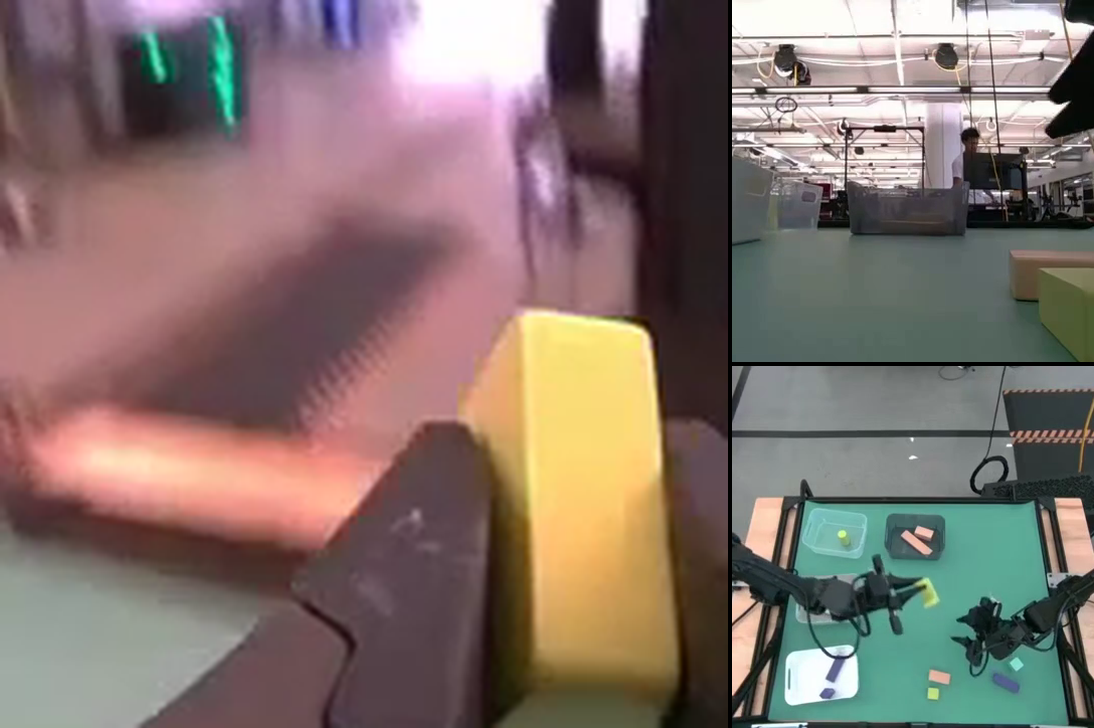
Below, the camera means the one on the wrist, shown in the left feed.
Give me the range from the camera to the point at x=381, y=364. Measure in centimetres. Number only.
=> 309.2
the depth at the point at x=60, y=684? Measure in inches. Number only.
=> 24.5
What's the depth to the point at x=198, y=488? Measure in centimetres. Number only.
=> 78.2
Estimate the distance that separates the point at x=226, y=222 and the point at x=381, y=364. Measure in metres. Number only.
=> 1.146
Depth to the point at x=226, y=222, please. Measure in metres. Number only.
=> 4.058
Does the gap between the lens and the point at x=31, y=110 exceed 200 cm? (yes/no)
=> yes
